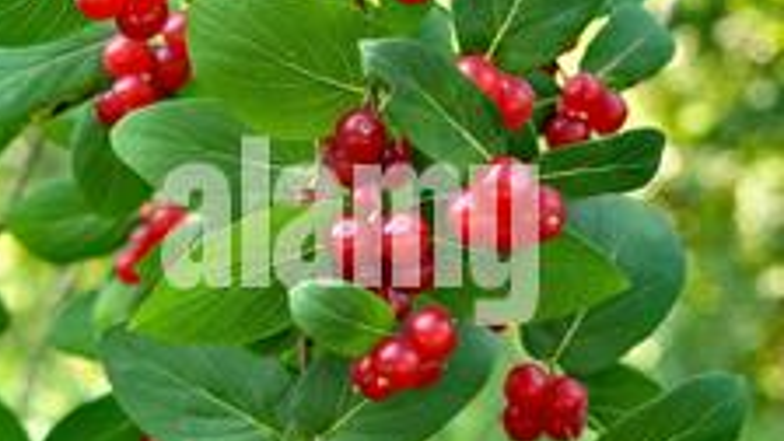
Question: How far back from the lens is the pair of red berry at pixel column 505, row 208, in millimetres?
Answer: 397 millimetres

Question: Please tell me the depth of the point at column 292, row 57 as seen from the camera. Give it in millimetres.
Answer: 419 millimetres

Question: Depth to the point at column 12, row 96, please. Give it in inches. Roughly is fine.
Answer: 19 inches

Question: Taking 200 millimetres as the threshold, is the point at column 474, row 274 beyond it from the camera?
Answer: yes

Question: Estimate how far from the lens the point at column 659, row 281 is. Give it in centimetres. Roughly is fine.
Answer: 48 centimetres

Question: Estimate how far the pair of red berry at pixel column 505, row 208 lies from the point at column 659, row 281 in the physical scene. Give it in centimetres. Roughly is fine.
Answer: 9 centimetres

